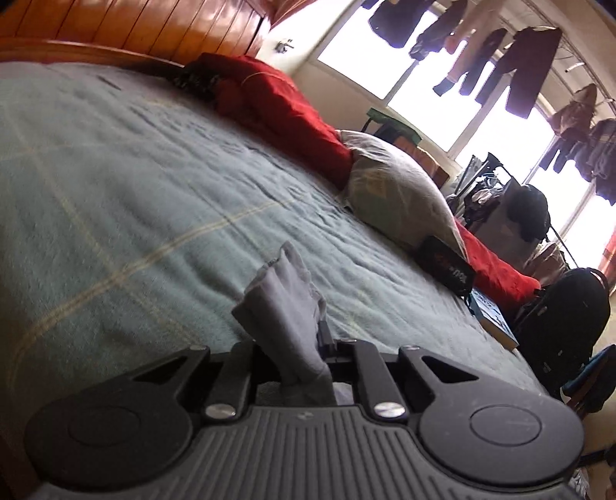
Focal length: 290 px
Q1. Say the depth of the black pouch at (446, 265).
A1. 701 mm.

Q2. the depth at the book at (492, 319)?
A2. 662 mm.

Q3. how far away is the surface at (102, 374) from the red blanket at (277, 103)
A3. 828 mm.

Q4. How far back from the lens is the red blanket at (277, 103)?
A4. 753 mm.

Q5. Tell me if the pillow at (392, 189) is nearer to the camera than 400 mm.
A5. No.

